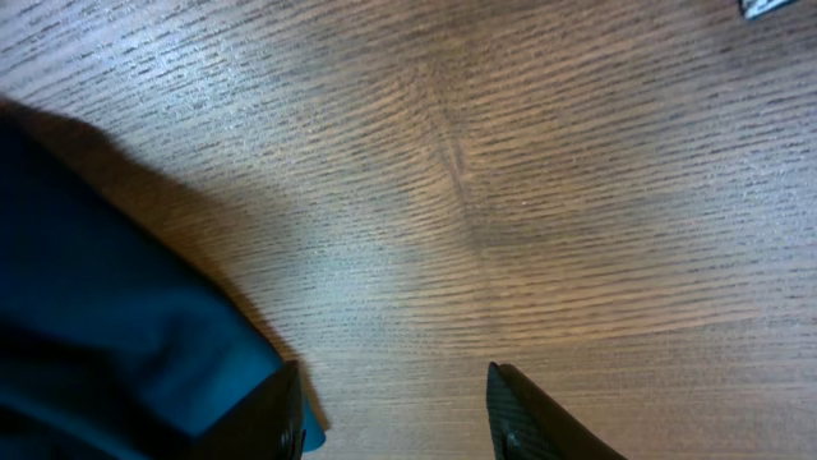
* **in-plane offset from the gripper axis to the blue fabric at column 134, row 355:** left 11.3cm, down 4.8cm
